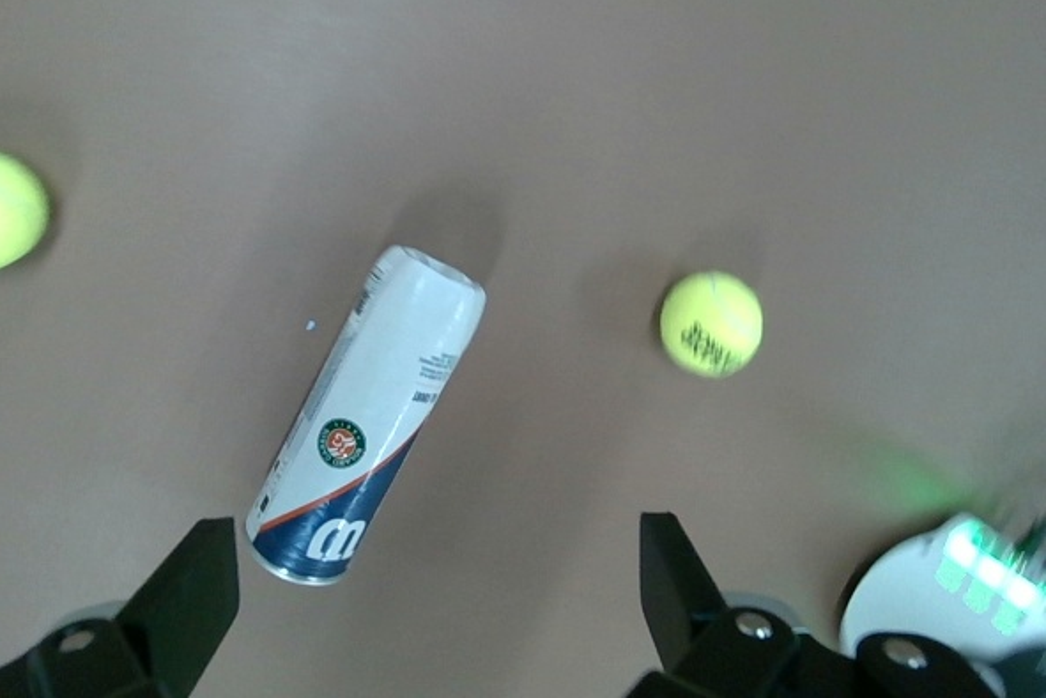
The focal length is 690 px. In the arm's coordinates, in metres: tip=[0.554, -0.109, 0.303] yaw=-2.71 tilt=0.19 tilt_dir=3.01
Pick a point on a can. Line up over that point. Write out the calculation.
Can: pixel (406, 333)
Spot straight below the gripper: (393, 287)
Error right in the image ~ 0.006 m
Error up in the image ~ -0.026 m
Image right, in the arm's axes = (cos(yaw), sin(yaw)) = (cos(-2.71), sin(-2.71)) = (-0.908, -0.418)
Image up, in the arm's axes = (-sin(yaw), cos(yaw)) = (0.418, -0.908)
Move = error right * image right + error up * image up = 0.006 * (-0.908, -0.418) + (-0.026) * (0.418, -0.908) = (-0.016, 0.021) m
Target = tip + move = (0.554, -0.109) + (-0.016, 0.021) = (0.538, -0.088) m
Length of the move = sqrt((-0.016)**2 + 0.021**2) = 0.026 m
Lined up to begin with (within 0.02 m)? 0.026 >= 0.02, so no
